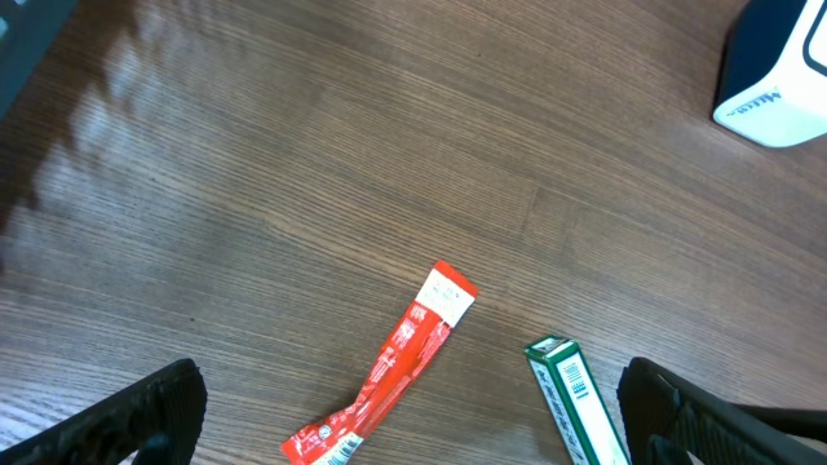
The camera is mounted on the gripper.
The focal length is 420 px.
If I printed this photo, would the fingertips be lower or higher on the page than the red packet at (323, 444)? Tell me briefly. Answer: The fingertips are higher in the photo.
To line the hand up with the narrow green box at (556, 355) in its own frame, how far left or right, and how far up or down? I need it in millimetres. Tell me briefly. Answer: Move 87 millimeters to the right and 107 millimeters down.
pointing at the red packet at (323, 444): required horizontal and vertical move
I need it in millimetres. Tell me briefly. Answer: Roughly 51 millimeters to the left and 141 millimeters down.
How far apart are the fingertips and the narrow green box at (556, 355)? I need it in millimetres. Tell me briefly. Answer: 187 millimeters away.
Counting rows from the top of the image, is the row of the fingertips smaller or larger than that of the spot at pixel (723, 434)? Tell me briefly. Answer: The row number is smaller for the fingertips.
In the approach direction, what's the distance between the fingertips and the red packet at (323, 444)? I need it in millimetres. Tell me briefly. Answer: About 90 millimeters, forward only.
